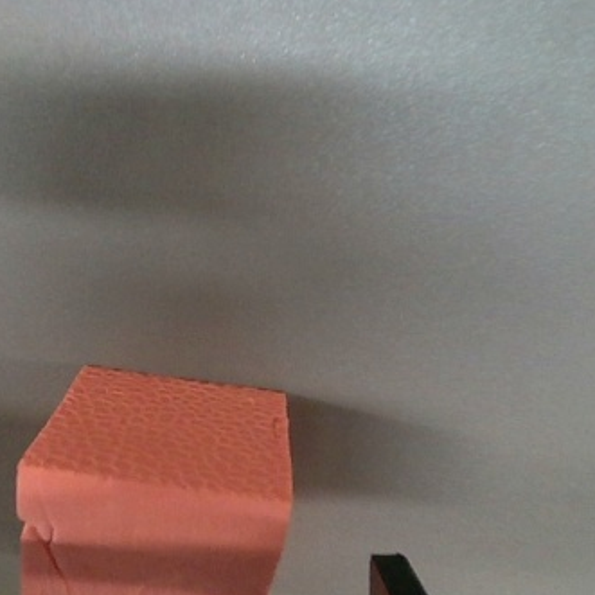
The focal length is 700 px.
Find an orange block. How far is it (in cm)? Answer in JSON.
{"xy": [155, 484], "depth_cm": 14.2}
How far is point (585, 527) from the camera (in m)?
0.198
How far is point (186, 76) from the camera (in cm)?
16.9
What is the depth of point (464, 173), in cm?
17.0
